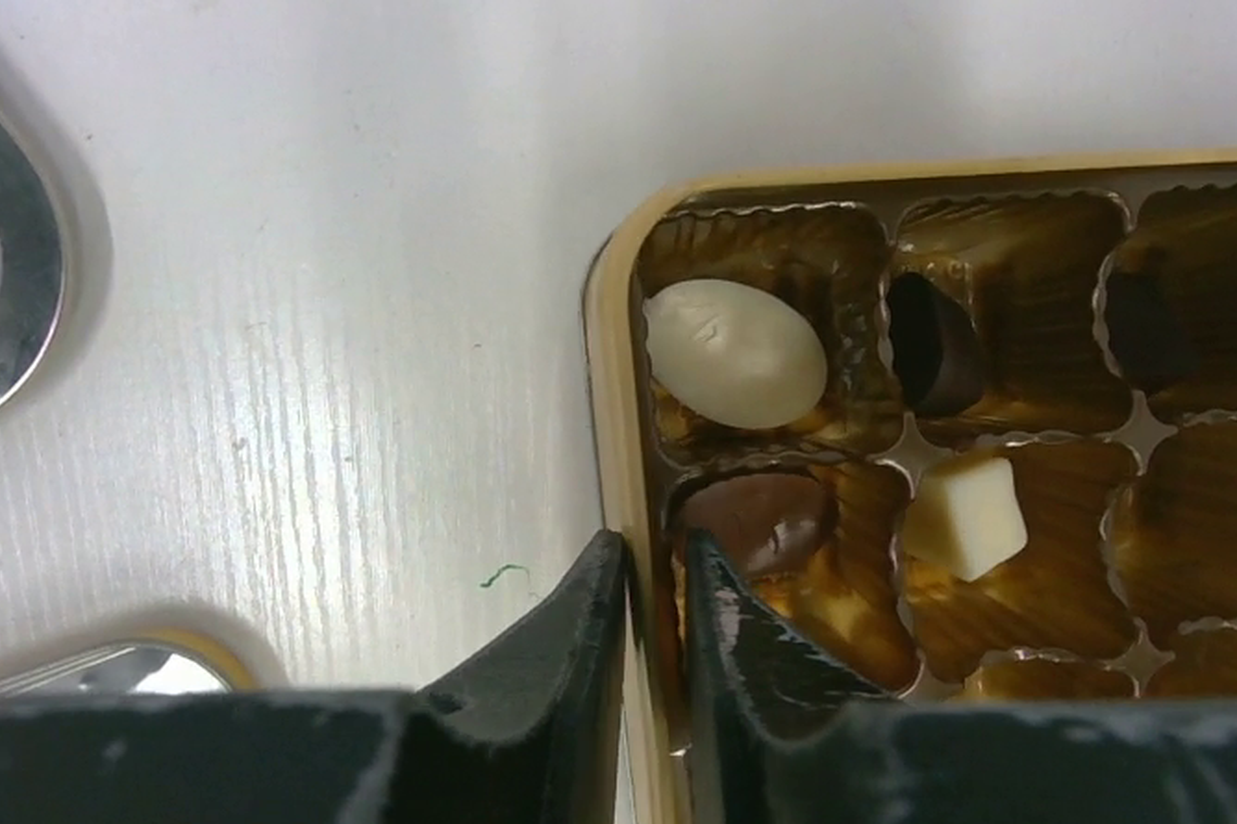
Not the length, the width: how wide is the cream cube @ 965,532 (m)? 0.022 m.
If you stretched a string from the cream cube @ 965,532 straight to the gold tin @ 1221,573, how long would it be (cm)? 6.0 cm.
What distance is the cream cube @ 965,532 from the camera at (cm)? 15.6 cm.
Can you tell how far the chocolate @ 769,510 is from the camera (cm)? 15.9 cm.
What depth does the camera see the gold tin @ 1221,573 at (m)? 0.166 m.
